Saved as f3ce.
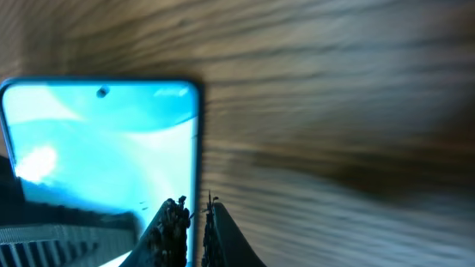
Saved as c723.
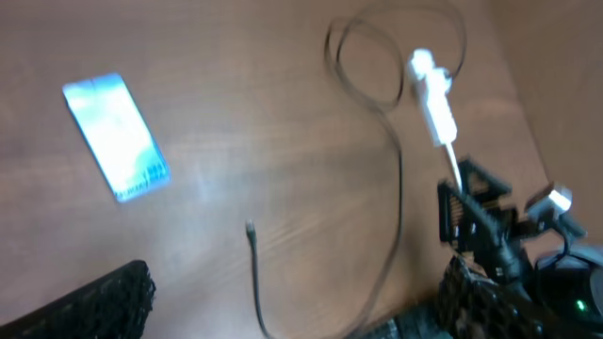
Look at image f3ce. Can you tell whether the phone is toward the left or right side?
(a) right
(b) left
b
